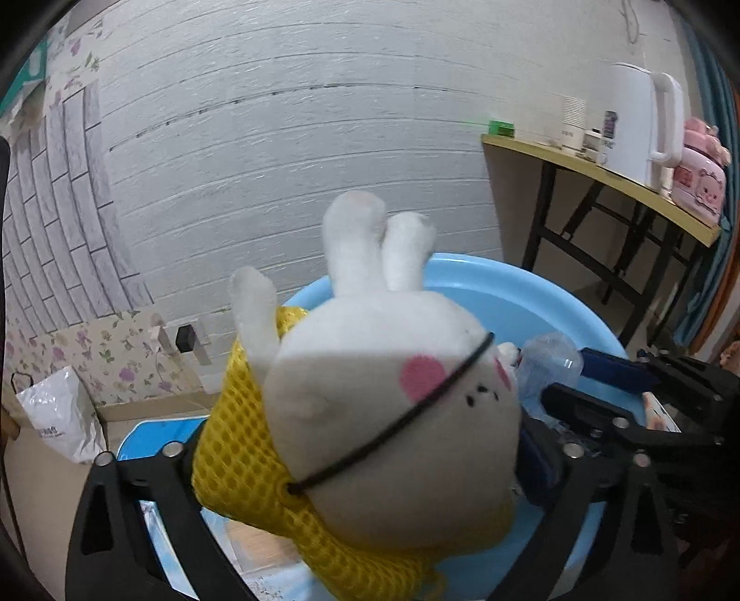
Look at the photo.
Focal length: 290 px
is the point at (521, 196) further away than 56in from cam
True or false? False.
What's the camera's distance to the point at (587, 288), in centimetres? 119.6
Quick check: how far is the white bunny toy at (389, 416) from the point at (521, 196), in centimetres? 89.7
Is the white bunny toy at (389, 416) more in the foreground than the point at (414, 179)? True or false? True.
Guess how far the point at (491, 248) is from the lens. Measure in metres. 0.824
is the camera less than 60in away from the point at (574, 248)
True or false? True.
